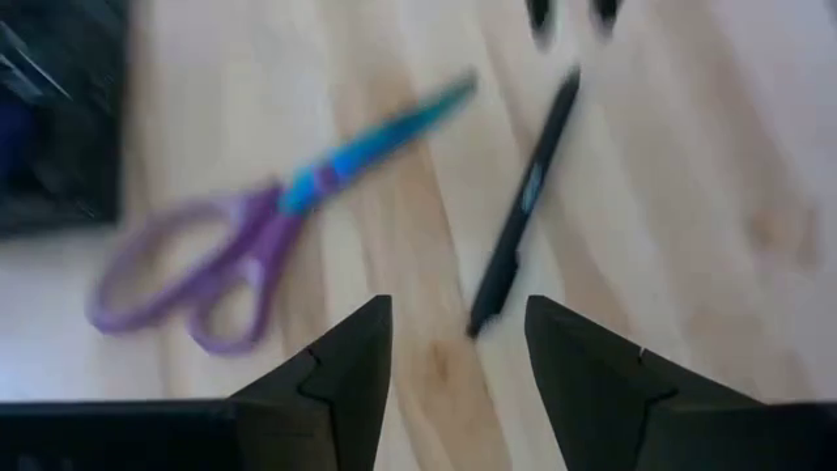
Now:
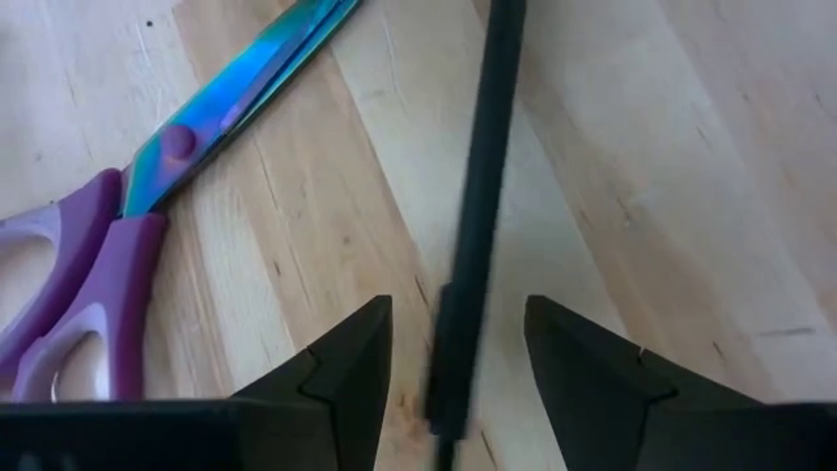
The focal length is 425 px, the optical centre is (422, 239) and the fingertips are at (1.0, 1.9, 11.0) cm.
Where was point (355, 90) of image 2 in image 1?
[437, 165]
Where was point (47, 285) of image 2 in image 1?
[224, 244]
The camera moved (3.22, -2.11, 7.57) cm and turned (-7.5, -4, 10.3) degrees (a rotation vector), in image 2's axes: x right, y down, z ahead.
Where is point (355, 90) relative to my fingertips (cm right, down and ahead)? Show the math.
In image 1: (437, 165)
Lens distortion: small
Corrected for the turn = (437, 165) rotated by (7.5, 4, -10.3) degrees = (449, 102)
Parallax in x = 449 - 355 = 94 px
Pixels from centre = 449 - 422 = 27 px
Depth = (focal length * move right - pixels from centre * move ahead) / parallax = (425 * 3.22 - 27 * 7.57) / 94 = (1368.5 - 204.39) / 94 = 1164.11 / 94 = 12.4 cm
Right of the camera = (x - centre x) * depth / focal length = (355 - 422) * 12.4 / 425 = -2.0 cm
Down from the camera = (y - centre y) * depth / focal length = (90 - 239) * 12.4 / 425 = -4.3 cm
Offset = (right, down, depth) - fingertips = (-2.0, -4.3, 12.4) - (1.0, 1.9, 11.0) = (-3.0, -6.2, 1.4) cm
Between the fingers? no
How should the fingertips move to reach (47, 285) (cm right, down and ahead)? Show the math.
In image 1: (224, 244)
Lens distortion: small
Corrected for the turn = (224, 244) rotated by (7.5, 4, -10.3) degrees = (258, 221)
Parallax in x = 258 - 47 = 211 px
Pixels from centre = 258 - 422 = -164 px
Depth = (focal length * move right - pixels from centre * move ahead) / parallax = (425 * 3.22 - (-164) * 7.57) / 211 = (1368.5 - (-1241.48)) / 211 = 2609.98 / 211 = 12.4 cm
Right of the camera ≈ -11.1 cm
Down from the camera ≈ 1.4 cm
Offset = (right, down, depth) - fingertips = (-11.1, 1.4, 12.4) - (1.0, 1.9, 11.0) = (-12.1, -0.5, 1.4) cm
Between the fingers? no
